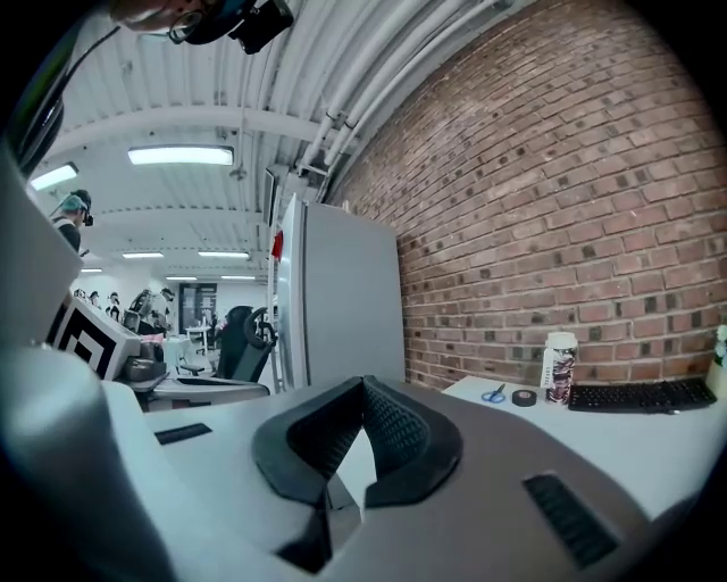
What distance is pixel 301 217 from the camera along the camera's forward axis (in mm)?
620

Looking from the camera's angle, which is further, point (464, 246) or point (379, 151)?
point (379, 151)

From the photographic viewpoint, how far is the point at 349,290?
695 millimetres

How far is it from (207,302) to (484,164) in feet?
16.668

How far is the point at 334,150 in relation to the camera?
4.172 ft

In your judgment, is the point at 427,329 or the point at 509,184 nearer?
the point at 509,184

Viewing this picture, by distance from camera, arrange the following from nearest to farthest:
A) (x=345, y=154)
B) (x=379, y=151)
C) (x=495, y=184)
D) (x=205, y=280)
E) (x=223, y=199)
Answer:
(x=495, y=184), (x=379, y=151), (x=345, y=154), (x=223, y=199), (x=205, y=280)

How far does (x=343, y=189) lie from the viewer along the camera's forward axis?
1.664m

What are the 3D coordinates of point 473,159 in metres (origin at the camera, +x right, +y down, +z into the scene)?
(0.461, -0.562, 0.551)

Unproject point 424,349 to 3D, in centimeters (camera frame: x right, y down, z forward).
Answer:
(29.3, 28.5, 79.7)

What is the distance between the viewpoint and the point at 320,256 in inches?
25.50

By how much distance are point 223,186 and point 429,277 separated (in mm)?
2995

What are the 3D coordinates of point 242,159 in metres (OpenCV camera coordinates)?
(-1.335, -1.444, 1.362)

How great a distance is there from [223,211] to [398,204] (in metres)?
3.134

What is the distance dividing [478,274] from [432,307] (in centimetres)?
26.1

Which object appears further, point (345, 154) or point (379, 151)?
point (345, 154)

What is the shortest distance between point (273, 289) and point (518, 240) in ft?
4.097

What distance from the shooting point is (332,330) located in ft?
2.079

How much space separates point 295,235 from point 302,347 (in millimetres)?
401

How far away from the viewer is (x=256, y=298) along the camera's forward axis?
3.755 metres

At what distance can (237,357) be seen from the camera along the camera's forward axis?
118.2 centimetres

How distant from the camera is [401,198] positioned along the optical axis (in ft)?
3.088

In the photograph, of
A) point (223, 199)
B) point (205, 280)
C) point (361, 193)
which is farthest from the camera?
point (205, 280)
